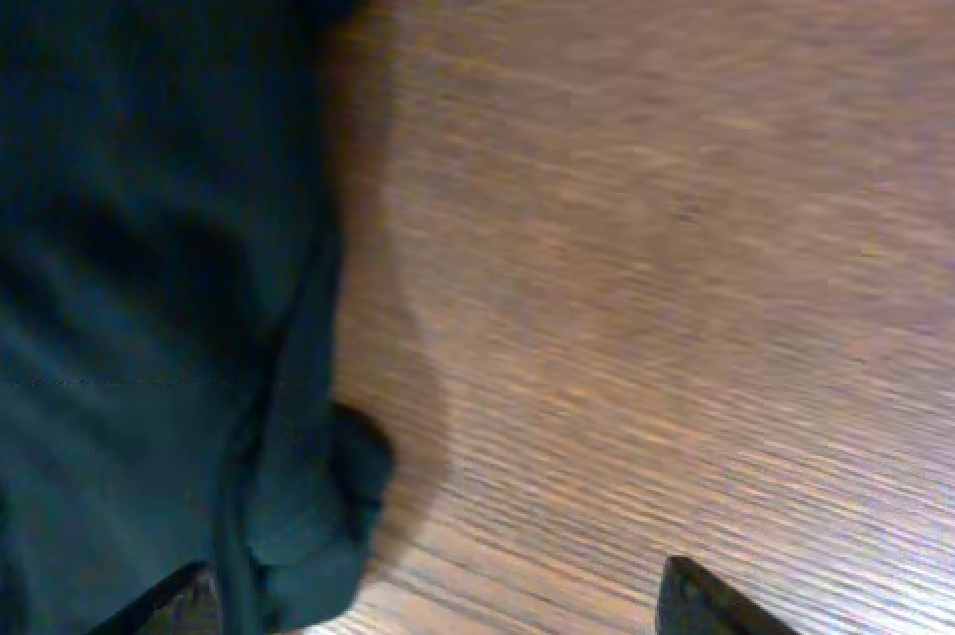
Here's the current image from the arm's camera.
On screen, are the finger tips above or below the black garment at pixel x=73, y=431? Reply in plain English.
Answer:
In the frame, the finger tips are below the black garment at pixel x=73, y=431.
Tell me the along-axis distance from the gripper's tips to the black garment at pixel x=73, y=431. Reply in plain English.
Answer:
Projected onto the approach axis, the distance from the fingertips to the black garment comes to 2.6 inches.
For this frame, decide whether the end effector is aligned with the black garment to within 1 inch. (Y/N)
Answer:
N.
